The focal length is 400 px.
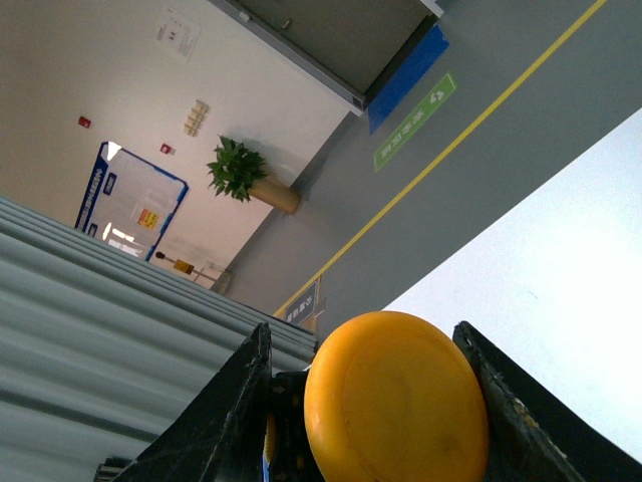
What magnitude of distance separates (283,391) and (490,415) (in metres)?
0.04

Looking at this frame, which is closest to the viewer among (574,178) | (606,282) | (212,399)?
(212,399)

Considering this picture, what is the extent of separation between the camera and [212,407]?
69 millimetres

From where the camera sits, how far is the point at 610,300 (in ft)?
1.14

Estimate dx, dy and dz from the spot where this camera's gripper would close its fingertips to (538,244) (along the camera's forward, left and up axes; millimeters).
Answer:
(340, -232, 24)

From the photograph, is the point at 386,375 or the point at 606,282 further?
the point at 606,282

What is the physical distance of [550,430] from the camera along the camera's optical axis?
64 mm

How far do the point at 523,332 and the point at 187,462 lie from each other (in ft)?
1.38

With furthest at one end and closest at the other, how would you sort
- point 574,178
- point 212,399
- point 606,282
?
1. point 574,178
2. point 606,282
3. point 212,399

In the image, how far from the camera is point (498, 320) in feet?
1.45

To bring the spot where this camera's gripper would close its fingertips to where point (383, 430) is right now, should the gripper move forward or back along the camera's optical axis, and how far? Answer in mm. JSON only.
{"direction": "back", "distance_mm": 26}

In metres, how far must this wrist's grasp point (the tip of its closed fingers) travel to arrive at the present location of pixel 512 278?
0.41

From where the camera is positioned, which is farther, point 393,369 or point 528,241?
point 528,241

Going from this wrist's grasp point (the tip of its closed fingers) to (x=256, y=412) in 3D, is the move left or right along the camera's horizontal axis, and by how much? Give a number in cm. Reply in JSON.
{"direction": "left", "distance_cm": 2.1}

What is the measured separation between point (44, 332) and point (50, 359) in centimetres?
12.0

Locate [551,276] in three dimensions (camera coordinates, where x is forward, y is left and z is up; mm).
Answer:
(410, -237, -32)

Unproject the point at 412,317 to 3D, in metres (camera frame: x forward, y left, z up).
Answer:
(0.089, -0.020, -0.016)

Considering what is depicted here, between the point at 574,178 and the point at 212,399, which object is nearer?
the point at 212,399

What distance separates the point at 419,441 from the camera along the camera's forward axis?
7.5cm

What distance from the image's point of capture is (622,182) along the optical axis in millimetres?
387

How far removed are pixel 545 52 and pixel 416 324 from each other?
2142 mm

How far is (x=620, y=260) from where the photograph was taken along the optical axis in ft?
1.17

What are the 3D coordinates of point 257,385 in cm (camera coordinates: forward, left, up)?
(7.9, 1.3, -2.8)

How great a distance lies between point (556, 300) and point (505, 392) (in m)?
0.38

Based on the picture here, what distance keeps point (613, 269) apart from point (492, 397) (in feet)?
1.19

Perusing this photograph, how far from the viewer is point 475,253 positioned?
52.0cm

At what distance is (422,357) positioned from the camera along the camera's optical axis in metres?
0.08
